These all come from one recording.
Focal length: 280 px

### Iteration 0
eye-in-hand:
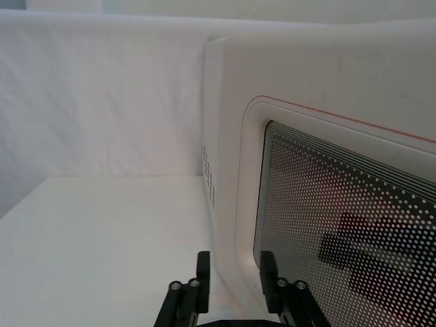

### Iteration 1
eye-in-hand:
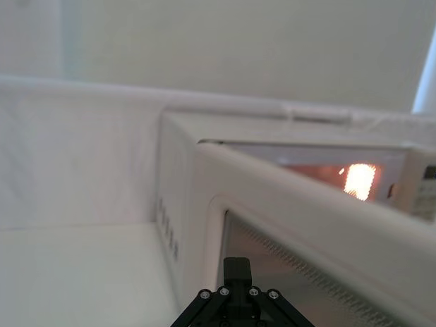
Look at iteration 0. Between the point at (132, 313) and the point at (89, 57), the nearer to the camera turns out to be the point at (132, 313).
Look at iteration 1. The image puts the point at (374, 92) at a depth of 88.9cm.
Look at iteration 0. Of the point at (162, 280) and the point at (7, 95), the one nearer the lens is the point at (162, 280).
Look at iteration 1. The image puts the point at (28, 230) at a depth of 55.0cm.
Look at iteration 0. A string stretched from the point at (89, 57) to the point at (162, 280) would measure 38.6cm.
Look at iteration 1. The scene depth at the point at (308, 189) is 19.9cm.
